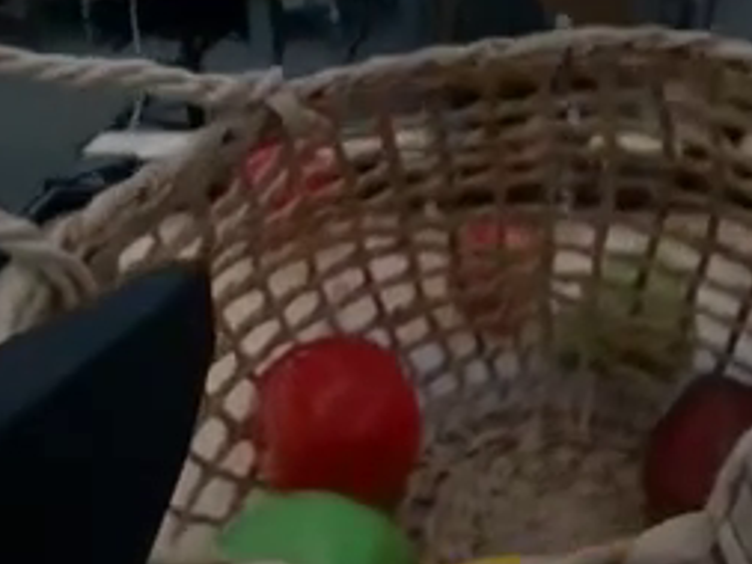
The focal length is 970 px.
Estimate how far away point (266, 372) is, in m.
0.457
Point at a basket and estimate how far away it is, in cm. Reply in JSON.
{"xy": [646, 149], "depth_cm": 41.3}
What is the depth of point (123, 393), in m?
0.084
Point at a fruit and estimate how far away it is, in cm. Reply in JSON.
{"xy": [337, 417], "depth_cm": 42.9}
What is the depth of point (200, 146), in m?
0.357
